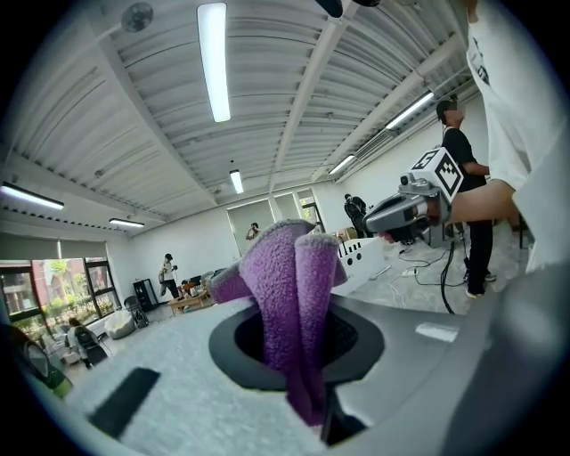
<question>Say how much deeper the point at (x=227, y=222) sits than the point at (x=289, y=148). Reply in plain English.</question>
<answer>The distance from the camera to the point at (x=227, y=222) minus the distance to the point at (x=289, y=148) comes out to 165cm.</answer>
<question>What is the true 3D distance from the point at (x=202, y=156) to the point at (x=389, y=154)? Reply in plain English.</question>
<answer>The point at (x=202, y=156) and the point at (x=389, y=154) are 485cm apart.</answer>
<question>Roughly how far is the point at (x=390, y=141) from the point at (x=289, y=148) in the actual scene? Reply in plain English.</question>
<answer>In the real scene, the point at (x=390, y=141) and the point at (x=289, y=148) are separated by 282cm, point to point.</answer>
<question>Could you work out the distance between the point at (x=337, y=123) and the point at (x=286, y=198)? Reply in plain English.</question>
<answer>The 3D distance between the point at (x=337, y=123) and the point at (x=286, y=198) comes to 327cm.</answer>
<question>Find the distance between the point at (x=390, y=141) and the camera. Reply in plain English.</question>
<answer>The scene depth at the point at (x=390, y=141) is 283cm.</answer>
